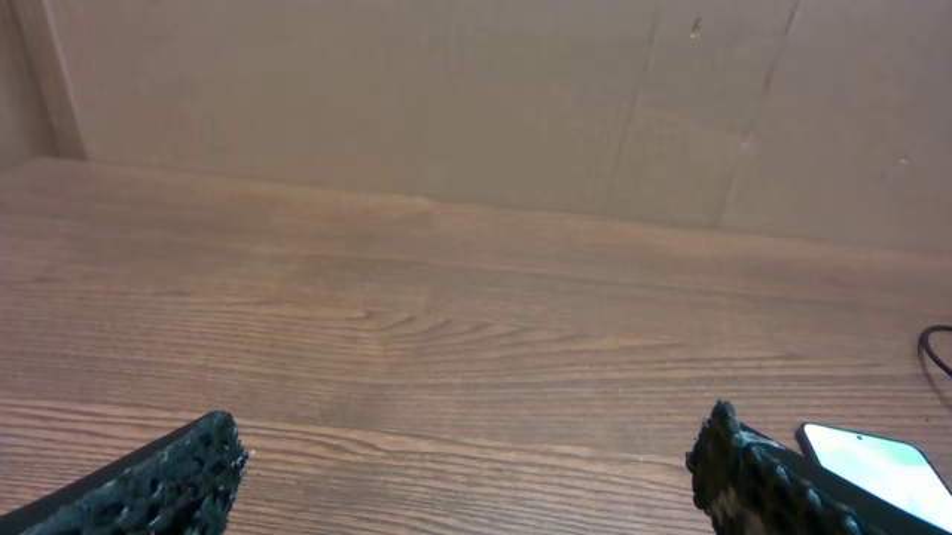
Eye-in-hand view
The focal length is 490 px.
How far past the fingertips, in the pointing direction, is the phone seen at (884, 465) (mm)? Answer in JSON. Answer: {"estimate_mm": 148}
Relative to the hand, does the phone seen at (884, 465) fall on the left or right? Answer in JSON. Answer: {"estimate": "right"}
